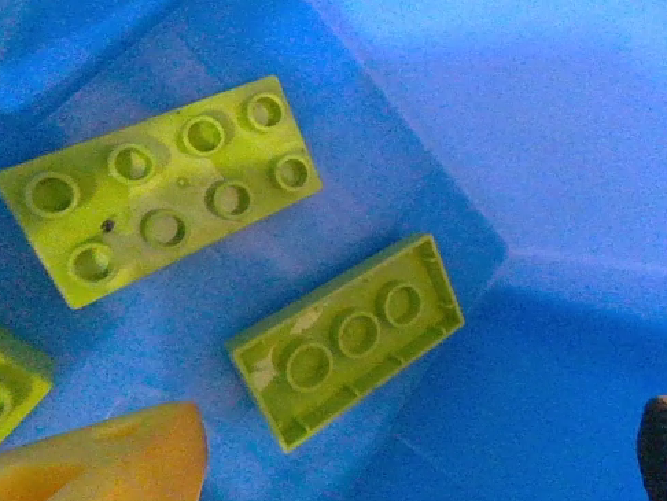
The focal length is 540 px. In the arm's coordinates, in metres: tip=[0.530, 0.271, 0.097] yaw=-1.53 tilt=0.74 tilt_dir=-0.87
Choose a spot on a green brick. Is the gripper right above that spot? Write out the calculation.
Green brick: at (17, 372)
Where the gripper would land: (288, 355)
Offset right in the picture ~ -0.059 m
Offset up in the picture ~ 0.007 m (measured parallel to the ground, though from here the point appears below the landing spot)
Picture right, in the arm's axes = (cos(yaw), sin(yaw)) = (cos(-1.53), sin(-1.53)) = (0.041, -0.999)
Picture up, in the arm's axes = (-sin(yaw), cos(yaw)) = (0.999, 0.041)
Move = offset right * picture right + offset up * picture up = -0.059 * (0.041, -0.999) + 0.007 * (0.999, 0.041) = (0.005, 0.059) m
Target = tip + move = (0.530, 0.271) + (0.005, 0.059) = (0.535, 0.330) m
Length of the move = sqrt(0.005**2 + 0.059**2) = 0.059 m
Lined up (within 0.02 m)? 0.059 >= 0.02, so no
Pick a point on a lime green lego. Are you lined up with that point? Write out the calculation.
Lime green lego: at (117, 205)
Where the gripper would land: (288, 355)
Offset right in the picture ~ -0.040 m
Offset up in the picture ~ 0.040 m
Picture right, in the arm's axes = (cos(yaw), sin(yaw)) = (cos(-1.53), sin(-1.53)) = (0.041, -0.999)
Picture up, in the arm's axes = (-sin(yaw), cos(yaw)) = (0.999, 0.041)
Move = offset right * picture right + offset up * picture up = -0.040 * (0.041, -0.999) + 0.040 * (0.999, 0.041) = (0.038, 0.042) m
Target = tip + move = (0.530, 0.271) + (0.038, 0.042) = (0.568, 0.313) m
Length of the move = sqrt(0.038**2 + 0.042**2) = 0.057 m
Lined up (within 0.02 m)? 0.057 >= 0.02, so no
